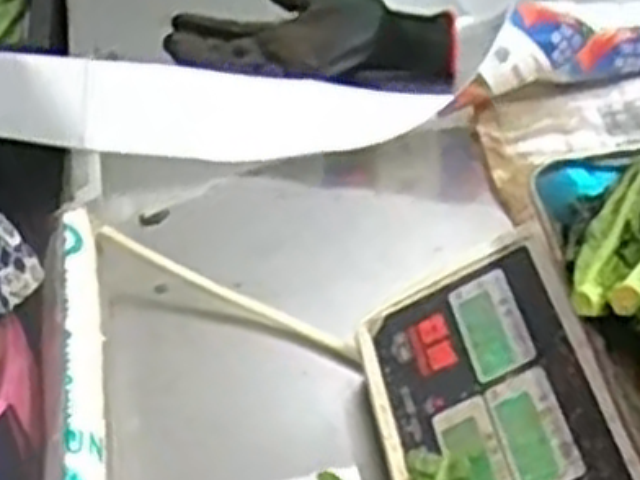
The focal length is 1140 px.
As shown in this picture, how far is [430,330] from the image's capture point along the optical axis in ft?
1.951

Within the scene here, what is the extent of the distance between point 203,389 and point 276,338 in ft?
0.172

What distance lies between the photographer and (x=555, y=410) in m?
0.525

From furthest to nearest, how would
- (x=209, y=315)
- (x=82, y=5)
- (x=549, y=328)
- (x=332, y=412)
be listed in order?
(x=82, y=5)
(x=209, y=315)
(x=332, y=412)
(x=549, y=328)

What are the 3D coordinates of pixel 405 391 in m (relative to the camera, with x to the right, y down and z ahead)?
(0.043, 0.076, 0.577)

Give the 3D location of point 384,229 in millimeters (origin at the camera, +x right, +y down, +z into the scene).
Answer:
(42, -7, 754)

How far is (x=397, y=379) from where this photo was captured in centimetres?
58.6

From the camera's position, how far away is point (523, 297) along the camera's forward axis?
58.1 cm

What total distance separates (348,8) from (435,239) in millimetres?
200

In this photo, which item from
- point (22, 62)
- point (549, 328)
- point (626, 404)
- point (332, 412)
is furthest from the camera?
point (22, 62)

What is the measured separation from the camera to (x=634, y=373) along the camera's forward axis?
0.496 meters

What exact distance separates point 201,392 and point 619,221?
25.5 cm

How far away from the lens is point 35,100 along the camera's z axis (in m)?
0.766

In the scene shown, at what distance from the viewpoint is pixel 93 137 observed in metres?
0.779

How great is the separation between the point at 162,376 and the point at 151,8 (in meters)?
0.410

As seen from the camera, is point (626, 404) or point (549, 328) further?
point (549, 328)

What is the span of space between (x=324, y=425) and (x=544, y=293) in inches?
5.36

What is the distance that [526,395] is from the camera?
54.1 cm

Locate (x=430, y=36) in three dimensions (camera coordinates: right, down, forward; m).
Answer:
(0.079, -0.146, 0.839)

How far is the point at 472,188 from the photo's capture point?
77.7cm

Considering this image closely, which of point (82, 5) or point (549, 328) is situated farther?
point (82, 5)

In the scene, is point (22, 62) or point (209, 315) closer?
point (209, 315)

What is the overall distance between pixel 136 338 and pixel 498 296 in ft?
0.726
